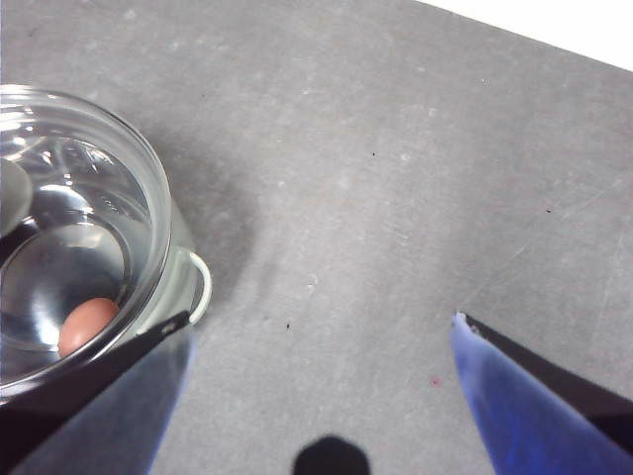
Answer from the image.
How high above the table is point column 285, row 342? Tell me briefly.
It's 0 mm up.
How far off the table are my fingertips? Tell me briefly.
I'd estimate 323 mm.
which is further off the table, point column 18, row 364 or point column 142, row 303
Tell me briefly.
Point column 142, row 303 is higher.
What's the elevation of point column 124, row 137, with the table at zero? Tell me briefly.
It's 139 mm up.
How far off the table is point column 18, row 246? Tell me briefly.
Its height is 30 mm.
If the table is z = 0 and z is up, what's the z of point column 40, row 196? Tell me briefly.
It's 59 mm up.
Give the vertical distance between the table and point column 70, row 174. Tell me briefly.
It's 80 mm up.
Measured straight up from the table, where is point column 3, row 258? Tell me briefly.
Its height is 31 mm.
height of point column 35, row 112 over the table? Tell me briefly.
Its height is 138 mm.
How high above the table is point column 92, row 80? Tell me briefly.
It's 0 mm up.
